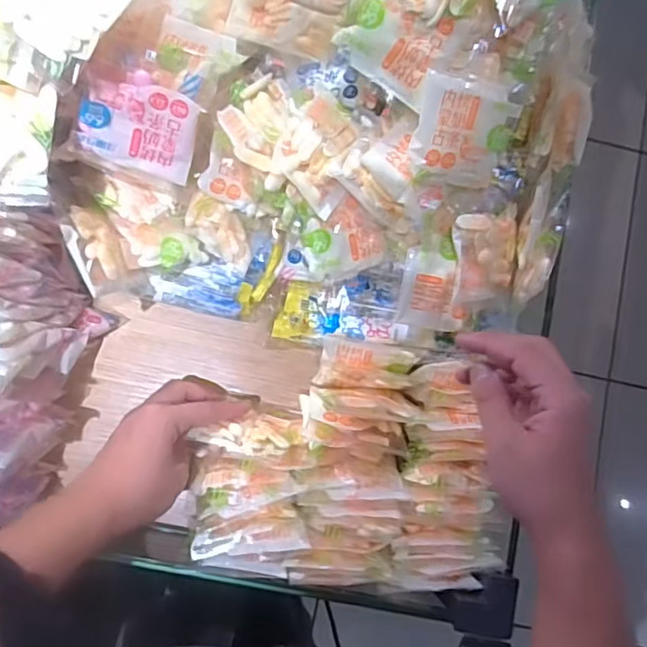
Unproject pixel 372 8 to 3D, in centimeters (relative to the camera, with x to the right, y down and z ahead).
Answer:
(3.5, -22.3, 41.7)

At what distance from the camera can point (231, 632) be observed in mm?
522

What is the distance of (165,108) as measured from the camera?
41.3 cm

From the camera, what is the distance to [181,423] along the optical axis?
0.465m

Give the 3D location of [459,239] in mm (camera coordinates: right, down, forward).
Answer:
(114, -70, 492)

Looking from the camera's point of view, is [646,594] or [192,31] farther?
[646,594]

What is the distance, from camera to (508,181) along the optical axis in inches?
21.21

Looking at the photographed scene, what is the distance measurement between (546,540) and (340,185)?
0.302m

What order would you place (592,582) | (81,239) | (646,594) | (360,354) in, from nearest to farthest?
1. (592,582)
2. (81,239)
3. (360,354)
4. (646,594)

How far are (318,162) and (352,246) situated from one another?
3.10 inches

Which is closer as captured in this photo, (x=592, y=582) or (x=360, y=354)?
(x=592, y=582)

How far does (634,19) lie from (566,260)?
0.684 m

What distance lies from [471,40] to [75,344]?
0.407 meters

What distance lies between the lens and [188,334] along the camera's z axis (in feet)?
1.895

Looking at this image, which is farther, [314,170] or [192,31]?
[314,170]

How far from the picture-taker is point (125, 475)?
414 mm

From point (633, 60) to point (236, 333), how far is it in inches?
62.43

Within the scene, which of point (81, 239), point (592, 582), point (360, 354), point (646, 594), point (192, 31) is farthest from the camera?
point (646, 594)

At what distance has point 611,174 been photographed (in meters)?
1.530

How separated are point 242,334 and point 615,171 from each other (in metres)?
1.329

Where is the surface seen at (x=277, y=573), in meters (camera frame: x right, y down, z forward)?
(-0.037, 0.199, 0.470)

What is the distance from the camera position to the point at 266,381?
0.582 meters

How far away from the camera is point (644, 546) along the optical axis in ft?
4.979
